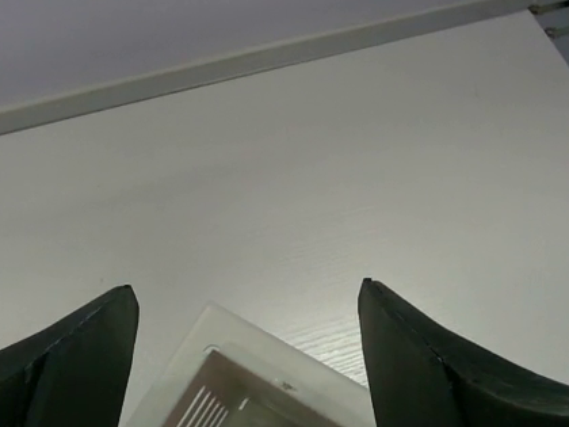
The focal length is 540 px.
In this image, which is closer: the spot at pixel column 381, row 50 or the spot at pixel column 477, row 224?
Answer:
The spot at pixel column 477, row 224.
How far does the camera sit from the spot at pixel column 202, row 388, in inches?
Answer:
7.8 inches.
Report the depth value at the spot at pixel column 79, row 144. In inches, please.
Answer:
16.0 inches.
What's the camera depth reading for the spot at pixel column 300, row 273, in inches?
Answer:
13.7 inches.
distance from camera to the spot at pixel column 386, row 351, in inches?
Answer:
4.6 inches.
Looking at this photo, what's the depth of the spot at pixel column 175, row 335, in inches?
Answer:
12.9 inches.
